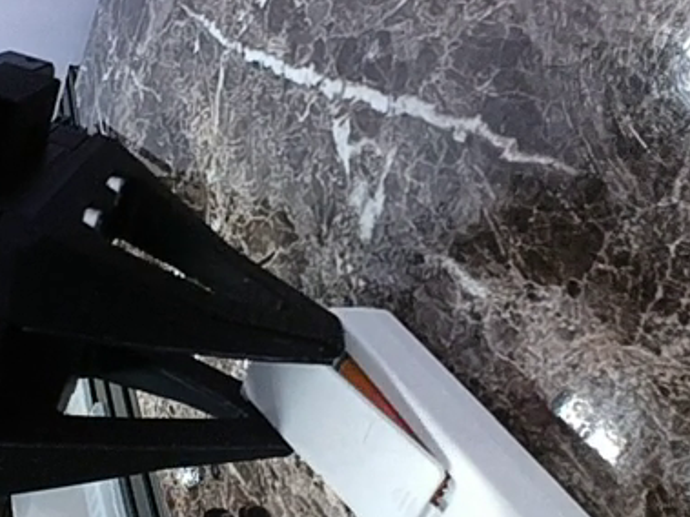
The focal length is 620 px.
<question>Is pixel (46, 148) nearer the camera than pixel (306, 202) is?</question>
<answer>Yes.</answer>
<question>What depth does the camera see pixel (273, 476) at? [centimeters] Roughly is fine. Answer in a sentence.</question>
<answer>The depth of pixel (273, 476) is 21 centimetres.</answer>
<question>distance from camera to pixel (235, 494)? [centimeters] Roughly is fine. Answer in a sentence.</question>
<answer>Relative to the camera, pixel (235, 494) sits at a depth of 23 centimetres.</answer>
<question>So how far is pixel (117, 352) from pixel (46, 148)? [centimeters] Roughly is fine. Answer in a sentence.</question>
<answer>The straight-line distance between pixel (117, 352) and pixel (46, 148) is 6 centimetres.</answer>
